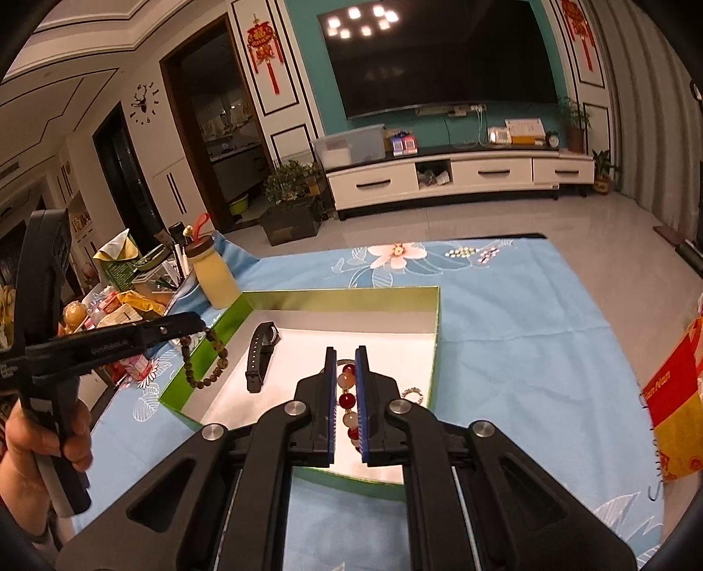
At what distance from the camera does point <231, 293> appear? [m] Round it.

0.51 metres

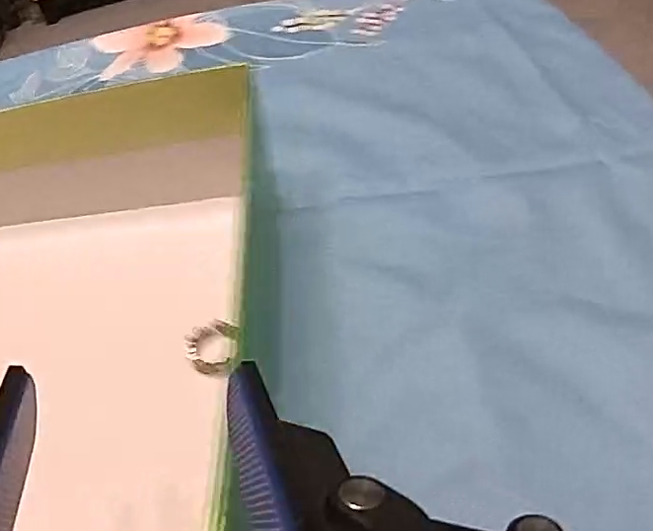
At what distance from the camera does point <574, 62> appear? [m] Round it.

0.36 metres

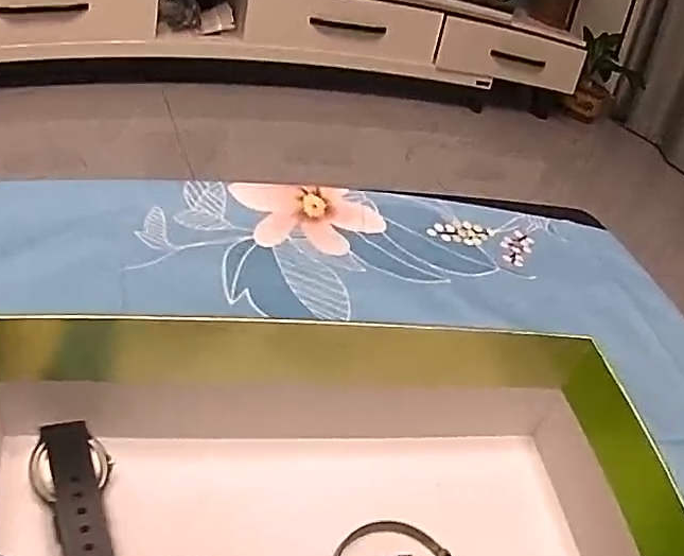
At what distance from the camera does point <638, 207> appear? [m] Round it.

1.96 metres

